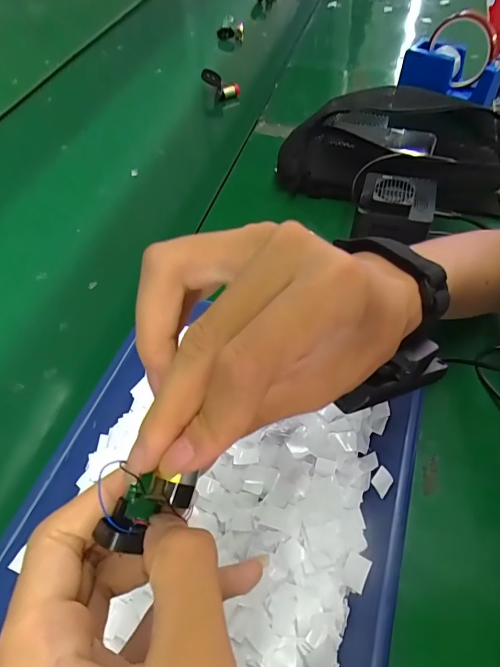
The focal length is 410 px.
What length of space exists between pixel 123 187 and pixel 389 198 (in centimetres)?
34.9

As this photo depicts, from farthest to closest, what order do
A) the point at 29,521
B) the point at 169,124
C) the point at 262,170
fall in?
the point at 169,124
the point at 262,170
the point at 29,521

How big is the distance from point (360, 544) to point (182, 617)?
0.648ft

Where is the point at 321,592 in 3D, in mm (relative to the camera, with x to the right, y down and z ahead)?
(46, 166, 261)

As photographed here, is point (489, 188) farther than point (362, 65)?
No

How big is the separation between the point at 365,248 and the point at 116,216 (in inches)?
15.46

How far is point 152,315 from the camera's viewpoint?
0.470 feet

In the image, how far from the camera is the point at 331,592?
26.1cm

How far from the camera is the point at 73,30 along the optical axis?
2.879 feet

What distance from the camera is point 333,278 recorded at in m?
0.128

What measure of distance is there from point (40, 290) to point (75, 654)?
408 mm

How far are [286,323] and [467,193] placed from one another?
0.480 m

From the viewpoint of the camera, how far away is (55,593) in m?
0.119

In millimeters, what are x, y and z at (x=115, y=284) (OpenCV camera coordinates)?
(-151, -55, 455)

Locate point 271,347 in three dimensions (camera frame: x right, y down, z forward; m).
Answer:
(0.006, 0.004, 0.121)

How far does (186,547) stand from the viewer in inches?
4.76

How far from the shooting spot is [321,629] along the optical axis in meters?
0.247

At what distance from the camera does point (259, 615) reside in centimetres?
25.2

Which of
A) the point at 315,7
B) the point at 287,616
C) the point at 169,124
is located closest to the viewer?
the point at 287,616

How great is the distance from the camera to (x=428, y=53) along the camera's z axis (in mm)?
577

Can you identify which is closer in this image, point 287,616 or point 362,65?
point 287,616

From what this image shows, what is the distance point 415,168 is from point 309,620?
0.427m

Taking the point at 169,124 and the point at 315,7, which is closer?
the point at 169,124
